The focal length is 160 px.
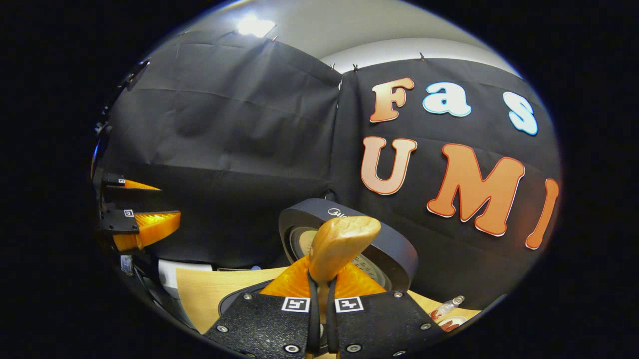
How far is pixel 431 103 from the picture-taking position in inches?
20.29

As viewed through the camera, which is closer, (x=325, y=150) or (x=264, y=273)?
(x=264, y=273)

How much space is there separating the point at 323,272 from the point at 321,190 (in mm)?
958

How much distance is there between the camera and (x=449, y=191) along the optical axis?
460 mm

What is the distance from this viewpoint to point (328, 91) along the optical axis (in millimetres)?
1040

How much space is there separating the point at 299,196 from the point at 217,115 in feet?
2.310

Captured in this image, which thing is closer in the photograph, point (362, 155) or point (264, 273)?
point (264, 273)

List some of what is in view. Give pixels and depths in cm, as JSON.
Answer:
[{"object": "wooden spoon", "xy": [339, 247], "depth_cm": 8.2}]

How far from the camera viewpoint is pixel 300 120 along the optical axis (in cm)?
92.5

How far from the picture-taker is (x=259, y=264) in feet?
3.322

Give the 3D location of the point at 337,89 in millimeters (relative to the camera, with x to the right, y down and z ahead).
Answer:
(135, -864, 1102)

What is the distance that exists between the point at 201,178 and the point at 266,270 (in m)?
0.578

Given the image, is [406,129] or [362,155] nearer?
[406,129]

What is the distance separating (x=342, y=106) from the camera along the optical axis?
1.007m

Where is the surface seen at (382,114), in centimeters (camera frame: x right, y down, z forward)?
(33.3, -41.4, 75.6)

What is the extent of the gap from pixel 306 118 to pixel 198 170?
2.358 ft

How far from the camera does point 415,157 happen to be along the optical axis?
59.5 cm

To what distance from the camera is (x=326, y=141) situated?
1075mm
